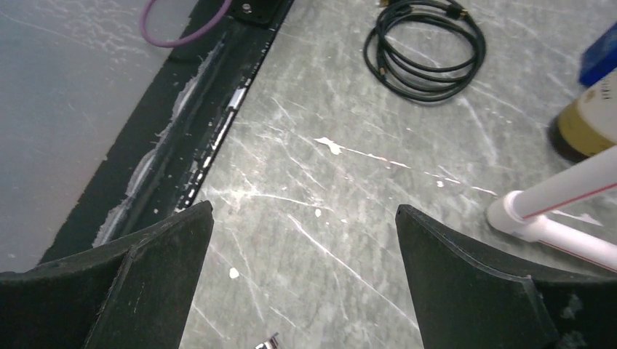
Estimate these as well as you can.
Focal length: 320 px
Distance from the fingertips to the bottle seen at <583, 126>: 35 cm.
